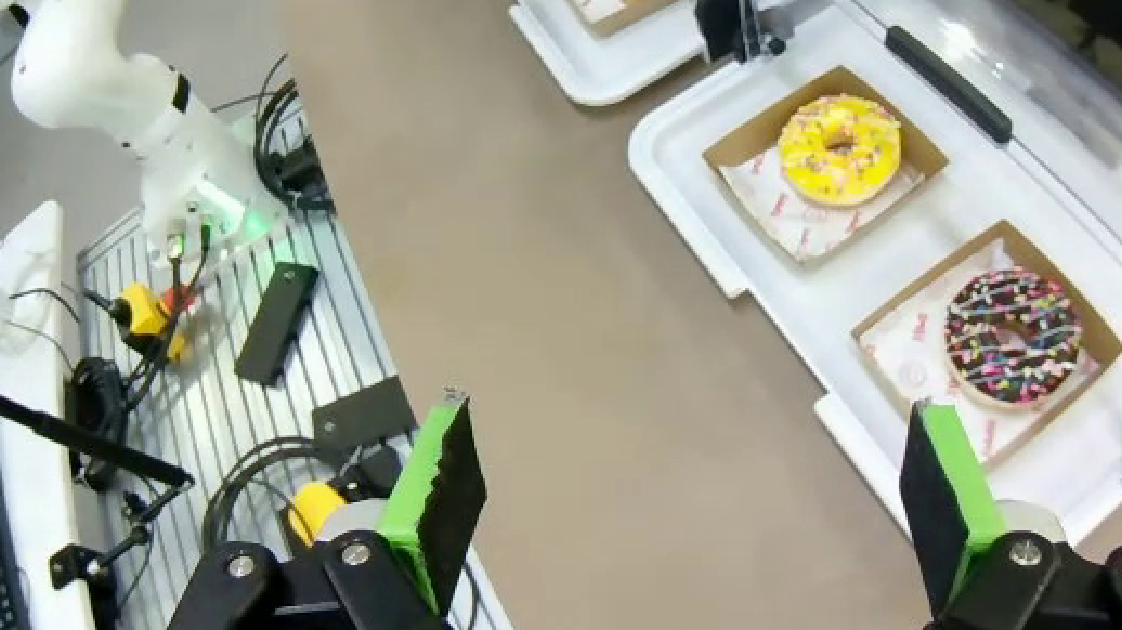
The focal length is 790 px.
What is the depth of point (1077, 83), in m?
0.428
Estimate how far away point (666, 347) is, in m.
0.568
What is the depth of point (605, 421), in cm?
54.9
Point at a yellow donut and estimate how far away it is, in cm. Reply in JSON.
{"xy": [839, 146], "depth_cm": 58.9}
